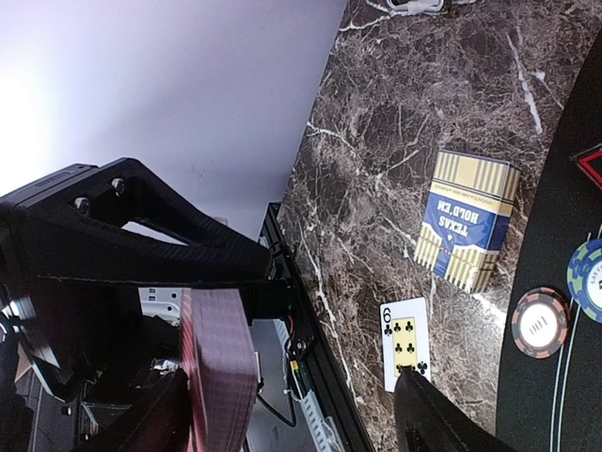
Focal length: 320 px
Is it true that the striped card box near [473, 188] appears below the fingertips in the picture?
No
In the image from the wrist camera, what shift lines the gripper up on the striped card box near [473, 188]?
4.8 inches right, 1.1 inches up
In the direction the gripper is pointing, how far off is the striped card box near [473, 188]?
About 4.9 inches
